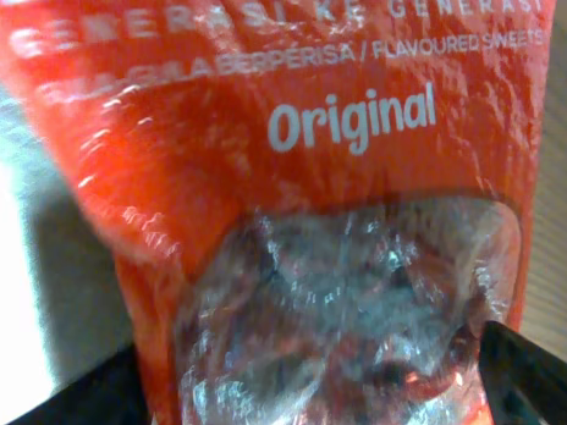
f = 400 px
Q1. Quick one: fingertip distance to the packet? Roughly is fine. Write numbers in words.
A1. six centimetres

